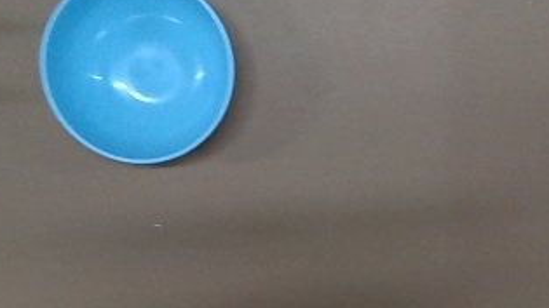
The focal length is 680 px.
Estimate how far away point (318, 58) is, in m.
0.53
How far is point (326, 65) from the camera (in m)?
0.53
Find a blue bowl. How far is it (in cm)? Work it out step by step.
Pixel: (136, 51)
Edges: (70, 133), (203, 0)
Apparent size = sqrt((203 - 70)^2 + (133 - 0)^2) = 188 px
Actual size ≈ 13.7 cm
Depth = focal length * actual size / apparent size = 680 * 13.7 / 188 = 49.6 cm
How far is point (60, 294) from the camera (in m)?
0.56
